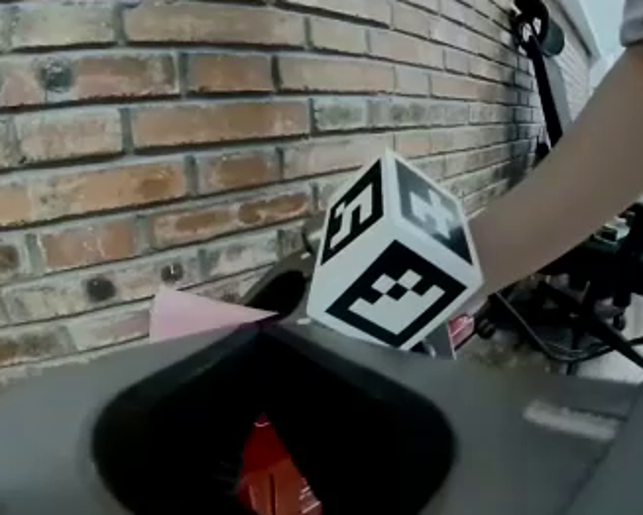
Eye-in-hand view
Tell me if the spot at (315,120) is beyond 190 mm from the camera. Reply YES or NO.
YES.

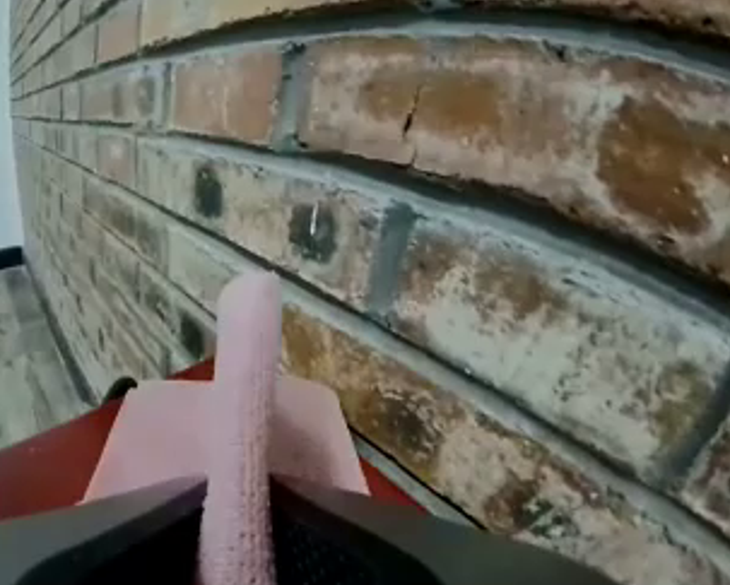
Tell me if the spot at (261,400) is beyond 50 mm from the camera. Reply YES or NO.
YES.

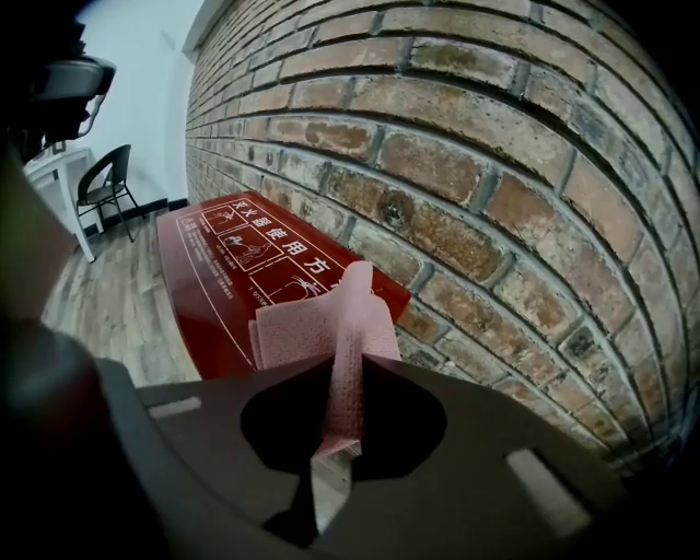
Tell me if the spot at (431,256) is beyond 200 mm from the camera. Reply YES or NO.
NO.

